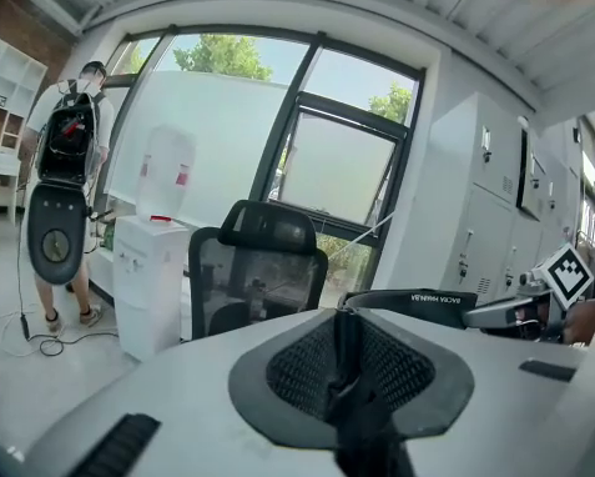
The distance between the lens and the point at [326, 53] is 1.14 meters.
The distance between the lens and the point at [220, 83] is 1.25 meters.
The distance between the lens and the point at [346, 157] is 1.29 meters.
